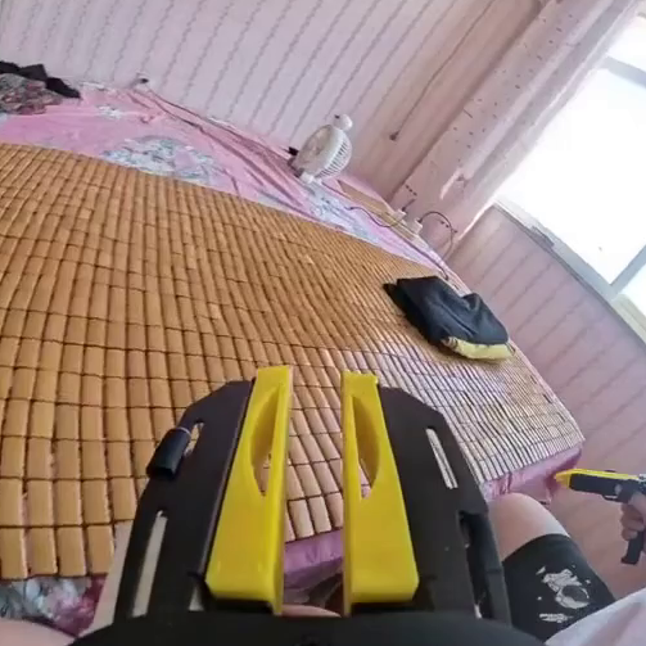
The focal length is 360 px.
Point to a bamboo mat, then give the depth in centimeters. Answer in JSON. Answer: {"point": [25, 317], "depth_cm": 34.8}
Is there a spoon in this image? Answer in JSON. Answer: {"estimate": false}
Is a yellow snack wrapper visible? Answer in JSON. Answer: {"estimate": false}
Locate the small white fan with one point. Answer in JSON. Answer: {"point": [329, 148]}
